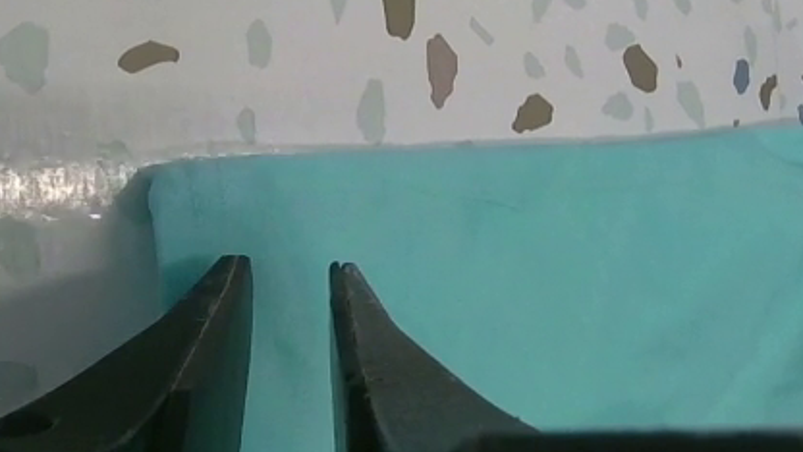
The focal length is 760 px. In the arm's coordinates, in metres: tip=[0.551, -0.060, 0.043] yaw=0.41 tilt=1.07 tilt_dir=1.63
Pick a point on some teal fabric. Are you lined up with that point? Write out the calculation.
Teal fabric: pixel (736, 279)
Where the gripper would land if lowered vertically: (224, 270)
Offset right in the picture: about 0.221 m
Offset up in the picture: about -0.008 m
Picture right, in the arm's axes = (cos(yaw), sin(yaw)) = (cos(0.41), sin(0.41)) = (0.917, 0.399)
Picture up, in the arm's axes = (-sin(yaw), cos(yaw)) = (-0.399, 0.917)
Move = offset right * picture right + offset up * picture up = 0.221 * (0.917, 0.399) + (-0.008) * (-0.399, 0.917) = (0.206, 0.081) m
Target = tip + move = (0.551, -0.060) + (0.206, 0.081) = (0.757, 0.021) m
Distance to move = sqrt(0.206^2 + 0.081^2) = 0.221 m
Lined up (within 0.02 m)? 0.221 >= 0.02, so no
